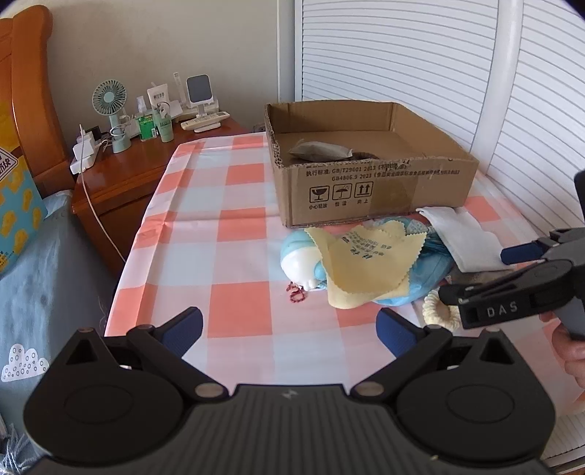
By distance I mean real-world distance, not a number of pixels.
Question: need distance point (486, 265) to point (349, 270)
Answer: 0.151 m

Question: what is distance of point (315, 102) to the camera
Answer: 0.428 m

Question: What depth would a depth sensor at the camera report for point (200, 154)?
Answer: 0.440 m

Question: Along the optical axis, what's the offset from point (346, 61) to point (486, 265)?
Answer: -0.457 m

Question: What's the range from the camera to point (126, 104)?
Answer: 0.702 m

